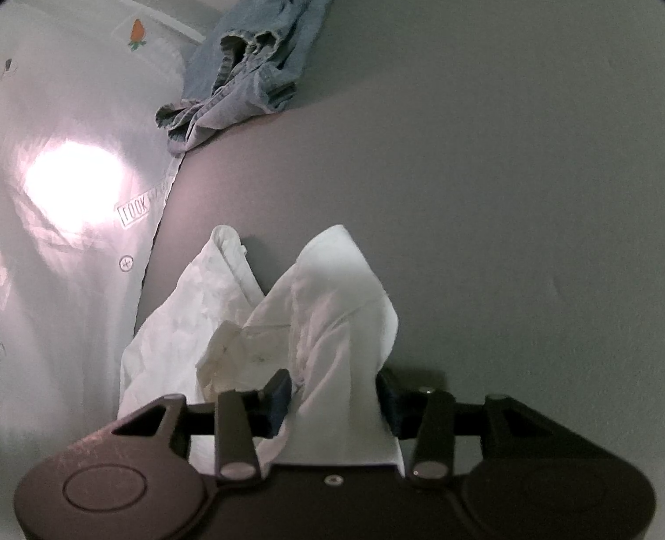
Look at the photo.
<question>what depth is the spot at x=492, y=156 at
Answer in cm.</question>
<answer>15.5 centimeters</answer>
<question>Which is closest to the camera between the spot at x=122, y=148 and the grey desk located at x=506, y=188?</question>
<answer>the grey desk located at x=506, y=188</answer>
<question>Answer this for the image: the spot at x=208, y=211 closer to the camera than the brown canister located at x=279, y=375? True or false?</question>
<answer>not in frame</answer>
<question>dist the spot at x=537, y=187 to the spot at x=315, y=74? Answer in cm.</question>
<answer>25.7 centimeters</answer>
